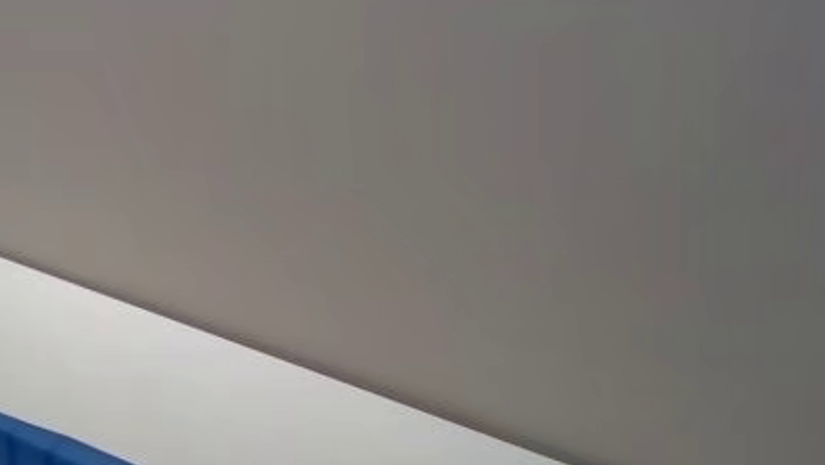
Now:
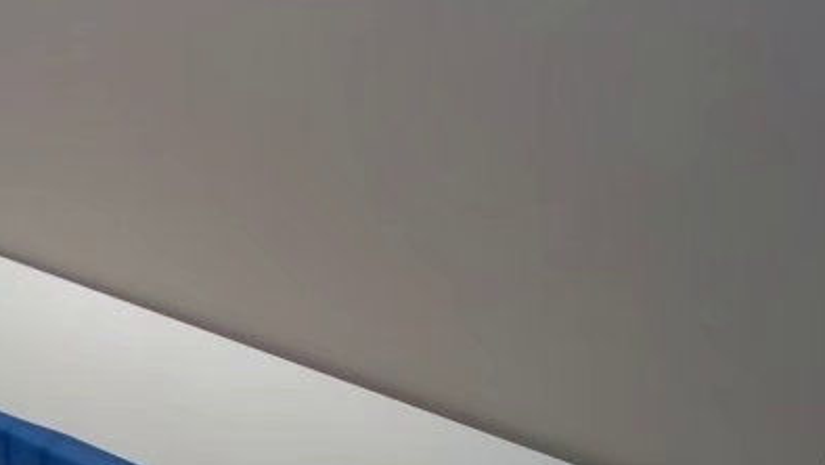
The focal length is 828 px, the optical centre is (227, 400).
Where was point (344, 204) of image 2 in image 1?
[347, 206]
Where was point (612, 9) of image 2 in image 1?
[616, 13]
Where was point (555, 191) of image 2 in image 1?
[559, 194]
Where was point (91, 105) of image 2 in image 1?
[94, 108]
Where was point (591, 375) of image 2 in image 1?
[594, 378]
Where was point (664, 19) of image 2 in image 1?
[668, 23]
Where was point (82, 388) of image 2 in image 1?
[86, 390]
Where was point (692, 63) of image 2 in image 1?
[695, 67]
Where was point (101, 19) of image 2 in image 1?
[105, 22]
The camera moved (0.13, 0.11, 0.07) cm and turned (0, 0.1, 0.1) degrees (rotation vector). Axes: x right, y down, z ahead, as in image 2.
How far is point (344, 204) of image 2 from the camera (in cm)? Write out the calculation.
In image 1: (347, 206)
Lens distortion: small
Corrected for the turn = (347, 206) rotated by (0, -0.1, -0.1) degrees = (345, 206)
Parallax in y = 206 − 204 = 2 px, too small to triangulate
Depth ≈ 53.0 cm
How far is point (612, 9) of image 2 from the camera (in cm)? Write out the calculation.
In image 1: (616, 13)
Lens distortion: small
Corrected for the turn = (616, 13) rotated by (0, -0.1, -0.1) degrees = (614, 13)
Parallax in y = 13 − 9 = 4 px, too small to triangulate
Depth ≈ 40.7 cm
